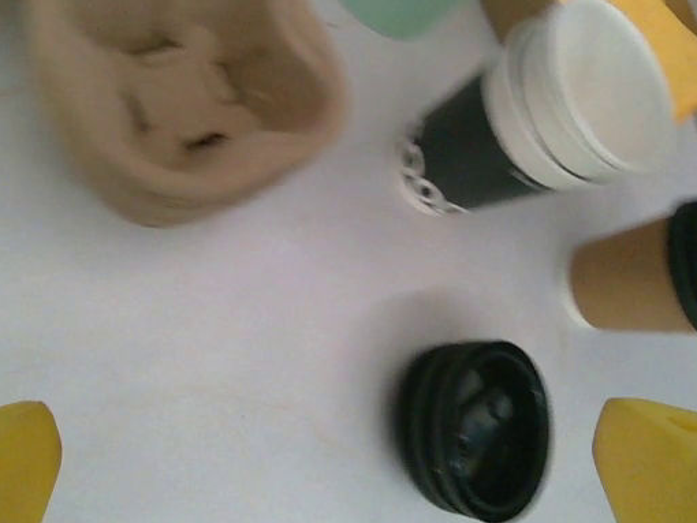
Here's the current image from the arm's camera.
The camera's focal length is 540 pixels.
Q1. If the picture were reflected across its vertical centre line, is the takeout coffee then to the left or right of the moulded cup carrier?
A1. Left.

Q2. Reading the photo as a north-up map, which of the loose black lid or the moulded cup carrier would you reach first when walking in from its southern edge?
A2. The loose black lid.

Q3. Should a gripper that must stay clear of the loose black lid avoid moving right from the moulded cup carrier, as seen by the camera?
A3. Yes.

Q4. If the photo were rotated 90 degrees clockwise, which would be further right: the moulded cup carrier or the loose black lid?
A4. The moulded cup carrier.

Q5. If x were measured rightward from the left edge, which of the takeout coffee and the image centre would have the higher x, the centre or the object?
A5. The object.

